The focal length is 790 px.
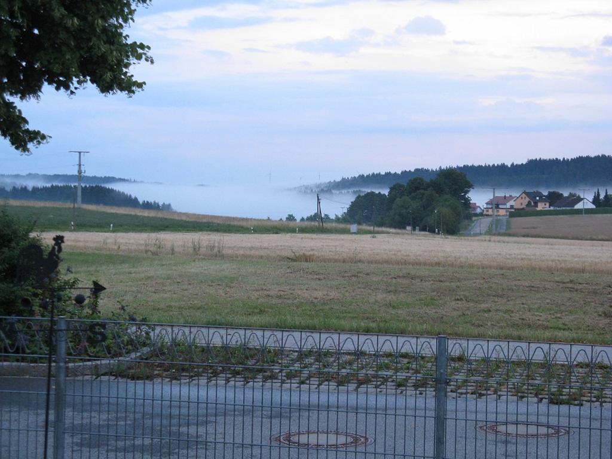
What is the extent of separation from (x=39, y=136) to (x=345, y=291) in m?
10.5

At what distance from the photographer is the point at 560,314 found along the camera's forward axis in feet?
58.0

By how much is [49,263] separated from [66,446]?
2.35 meters

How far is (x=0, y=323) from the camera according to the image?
276 inches

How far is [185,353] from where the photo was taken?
10352mm

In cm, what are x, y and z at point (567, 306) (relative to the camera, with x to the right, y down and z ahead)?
(620, 184, 1886)

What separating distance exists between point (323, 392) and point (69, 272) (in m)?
5.30

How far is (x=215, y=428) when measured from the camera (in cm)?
651

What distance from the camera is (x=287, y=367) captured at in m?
5.89

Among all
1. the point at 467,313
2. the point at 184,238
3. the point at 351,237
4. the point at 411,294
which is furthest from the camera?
the point at 351,237

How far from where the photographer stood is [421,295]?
2081 centimetres

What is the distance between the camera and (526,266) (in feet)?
112

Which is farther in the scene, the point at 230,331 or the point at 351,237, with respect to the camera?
the point at 351,237

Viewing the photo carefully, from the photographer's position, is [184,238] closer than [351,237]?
Yes

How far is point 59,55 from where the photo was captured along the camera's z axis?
11.2 m

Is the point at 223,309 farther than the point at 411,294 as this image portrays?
No

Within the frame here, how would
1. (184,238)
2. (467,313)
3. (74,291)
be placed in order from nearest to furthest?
(74,291) → (467,313) → (184,238)

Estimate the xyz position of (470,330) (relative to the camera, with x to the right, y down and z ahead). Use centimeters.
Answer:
(295, 181, 1427)

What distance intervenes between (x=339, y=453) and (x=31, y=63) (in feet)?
26.2

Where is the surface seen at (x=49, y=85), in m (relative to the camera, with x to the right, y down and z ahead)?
(-4.04, -2.27, 12.52)

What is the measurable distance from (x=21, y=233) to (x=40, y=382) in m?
3.26

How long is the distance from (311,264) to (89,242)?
62.8ft

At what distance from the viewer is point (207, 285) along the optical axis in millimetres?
22234
